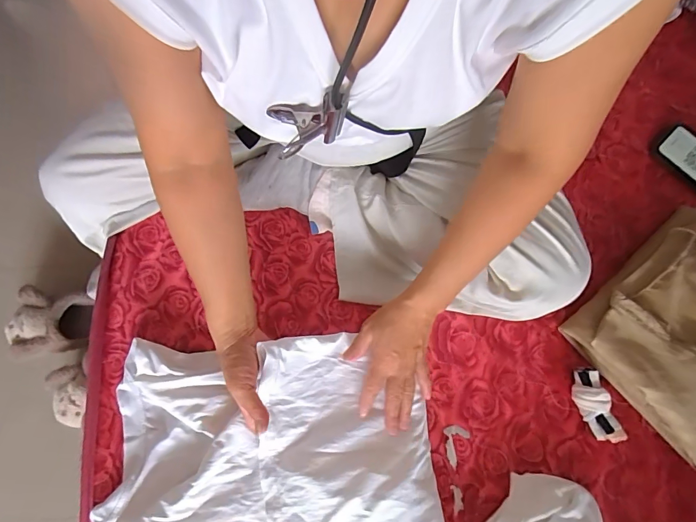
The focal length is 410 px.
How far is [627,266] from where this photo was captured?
59.3 cm

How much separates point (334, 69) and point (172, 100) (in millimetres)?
143

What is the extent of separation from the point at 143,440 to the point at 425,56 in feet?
1.702

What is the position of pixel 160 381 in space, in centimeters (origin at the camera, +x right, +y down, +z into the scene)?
(-23.6, 15.1, 49.0)

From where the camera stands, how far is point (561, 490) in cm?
51.2

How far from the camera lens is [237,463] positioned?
48.5 centimetres

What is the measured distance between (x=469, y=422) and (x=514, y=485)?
8.6 centimetres

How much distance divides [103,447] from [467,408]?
0.472 m

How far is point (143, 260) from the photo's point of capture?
1.820ft

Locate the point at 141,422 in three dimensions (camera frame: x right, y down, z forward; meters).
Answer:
(-0.262, 0.204, 0.493)

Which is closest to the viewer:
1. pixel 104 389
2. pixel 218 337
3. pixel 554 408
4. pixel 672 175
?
pixel 218 337

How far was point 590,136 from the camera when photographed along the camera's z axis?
358 mm

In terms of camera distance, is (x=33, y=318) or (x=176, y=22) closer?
(x=176, y=22)

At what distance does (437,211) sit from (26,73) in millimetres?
2091

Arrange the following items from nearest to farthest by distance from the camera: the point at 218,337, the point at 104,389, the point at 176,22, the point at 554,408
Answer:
the point at 176,22, the point at 218,337, the point at 104,389, the point at 554,408

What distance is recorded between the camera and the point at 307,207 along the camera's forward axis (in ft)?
1.904

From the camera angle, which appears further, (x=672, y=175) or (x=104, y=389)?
(x=672, y=175)

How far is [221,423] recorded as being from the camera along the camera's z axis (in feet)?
1.608

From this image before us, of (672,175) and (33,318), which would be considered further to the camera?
(33,318)

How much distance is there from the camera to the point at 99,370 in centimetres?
51.1

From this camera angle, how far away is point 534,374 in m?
0.572

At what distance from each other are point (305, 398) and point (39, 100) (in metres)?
2.014

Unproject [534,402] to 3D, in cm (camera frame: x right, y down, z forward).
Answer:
(24.5, 18.9, 56.3)
